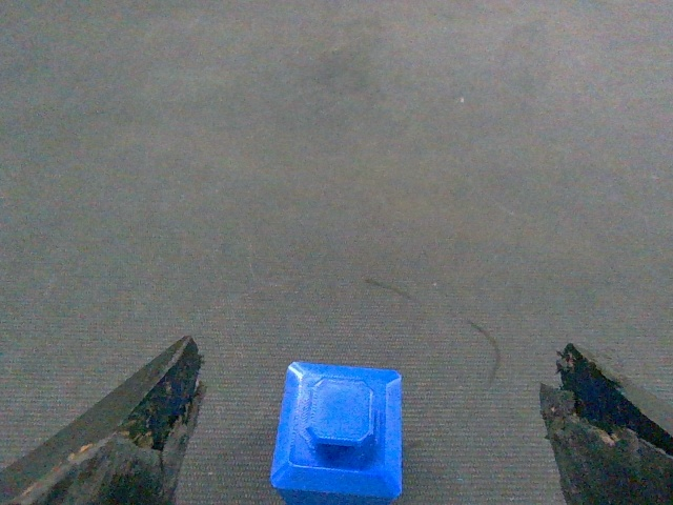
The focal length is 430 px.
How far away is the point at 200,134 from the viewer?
0.392 meters

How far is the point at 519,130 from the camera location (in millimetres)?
415

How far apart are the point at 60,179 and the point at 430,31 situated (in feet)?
1.527

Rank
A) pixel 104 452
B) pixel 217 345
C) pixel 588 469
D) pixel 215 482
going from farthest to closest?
pixel 217 345 > pixel 215 482 > pixel 588 469 > pixel 104 452

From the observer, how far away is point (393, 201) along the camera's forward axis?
342 millimetres

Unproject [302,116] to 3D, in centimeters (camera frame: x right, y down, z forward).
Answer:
(-4.3, -14.4, 41.8)

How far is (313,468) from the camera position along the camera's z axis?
14.3cm

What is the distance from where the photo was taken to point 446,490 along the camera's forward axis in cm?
21.1

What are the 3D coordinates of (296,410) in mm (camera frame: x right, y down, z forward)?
(-19, 55, 159)

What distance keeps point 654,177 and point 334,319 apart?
0.321m

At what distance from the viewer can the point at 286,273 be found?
11.49 inches

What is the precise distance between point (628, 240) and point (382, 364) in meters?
0.222

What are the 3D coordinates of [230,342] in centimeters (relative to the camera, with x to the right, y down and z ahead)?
(-7.0, 4.8, 25.8)

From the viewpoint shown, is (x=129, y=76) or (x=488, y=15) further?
(x=488, y=15)

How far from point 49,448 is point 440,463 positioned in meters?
0.194

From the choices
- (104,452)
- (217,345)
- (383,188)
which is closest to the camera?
(104,452)

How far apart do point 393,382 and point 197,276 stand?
17.1cm

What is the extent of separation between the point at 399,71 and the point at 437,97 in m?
0.067

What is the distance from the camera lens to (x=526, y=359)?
258mm

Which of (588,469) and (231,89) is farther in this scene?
(231,89)

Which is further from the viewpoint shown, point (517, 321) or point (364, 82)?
point (364, 82)

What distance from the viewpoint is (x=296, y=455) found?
146 mm

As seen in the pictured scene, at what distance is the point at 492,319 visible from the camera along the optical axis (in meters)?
0.274
